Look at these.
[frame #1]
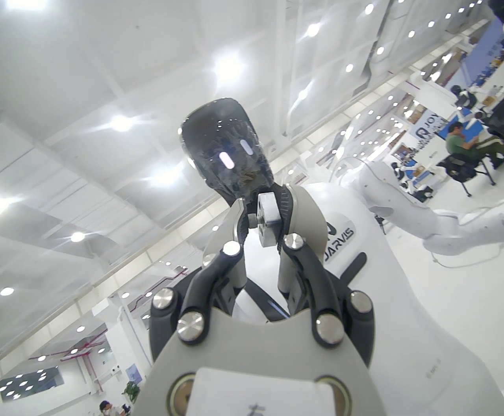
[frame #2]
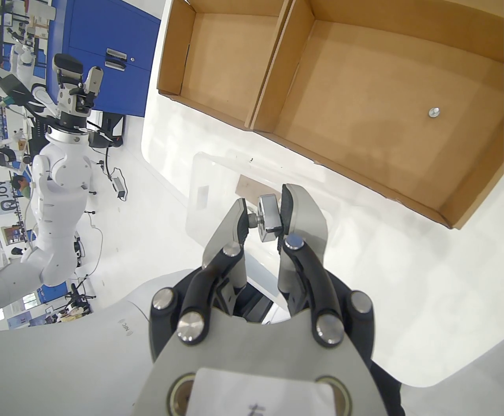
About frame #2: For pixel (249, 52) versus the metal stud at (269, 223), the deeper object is pixel (249, 52).
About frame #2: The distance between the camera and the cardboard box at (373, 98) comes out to 0.27m.
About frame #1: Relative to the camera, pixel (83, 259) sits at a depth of 3.01m.
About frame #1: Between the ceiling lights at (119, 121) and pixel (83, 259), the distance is 2.52m.
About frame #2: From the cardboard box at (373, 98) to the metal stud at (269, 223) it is 0.29m.
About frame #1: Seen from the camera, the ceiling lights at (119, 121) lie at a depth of 2.24m.
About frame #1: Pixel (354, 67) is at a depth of 3.93m.
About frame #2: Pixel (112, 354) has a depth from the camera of 0.31m.
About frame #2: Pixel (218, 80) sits 0.44m from the camera.
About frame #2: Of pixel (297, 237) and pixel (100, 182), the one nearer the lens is pixel (297, 237).
